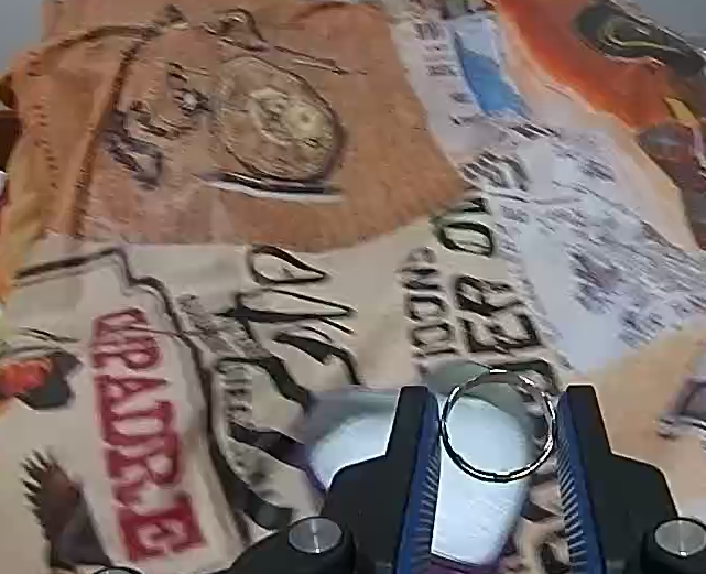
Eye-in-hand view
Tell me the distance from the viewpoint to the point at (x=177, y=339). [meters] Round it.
0.36
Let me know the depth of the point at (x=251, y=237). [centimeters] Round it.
50
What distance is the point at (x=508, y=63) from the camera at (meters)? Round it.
0.70
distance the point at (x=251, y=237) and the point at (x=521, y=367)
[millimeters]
243
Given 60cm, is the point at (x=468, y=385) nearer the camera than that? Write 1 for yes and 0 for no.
1
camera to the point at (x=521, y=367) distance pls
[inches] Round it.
13
